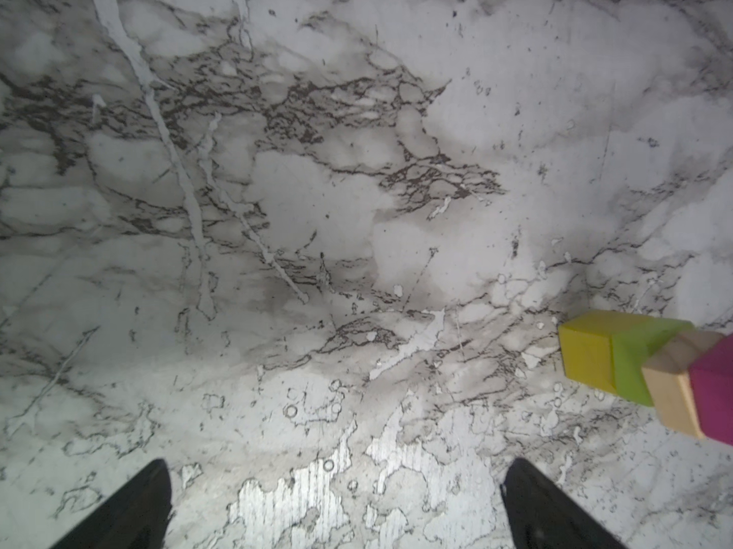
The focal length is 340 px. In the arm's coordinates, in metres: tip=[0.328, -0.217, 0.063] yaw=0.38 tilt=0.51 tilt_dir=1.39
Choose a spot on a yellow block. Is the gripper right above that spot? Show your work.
Yellow block: at (586, 333)
Going straight down, the gripper lands at: (293, 403)
Gap right in the image: about 0.147 m
Gap up in the image: about 0.025 m
Image right, in the arm's axes = (cos(yaw), sin(yaw)) = (cos(0.38), sin(0.38)) = (0.929, 0.371)
Image up, in the arm's axes = (-sin(yaw), cos(yaw)) = (-0.371, 0.929)
Move = gap right * image right + gap up * image up = 0.147 * (0.929, 0.371) + 0.025 * (-0.371, 0.929) = (0.127, 0.078) m
Goal = tip + move = (0.328, -0.217) + (0.127, 0.078) = (0.455, -0.139) m
Length of the move = sqrt(0.127^2 + 0.078^2) = 0.149 m
Lined up (within 0.02 m)? 0.149 >= 0.02, so no
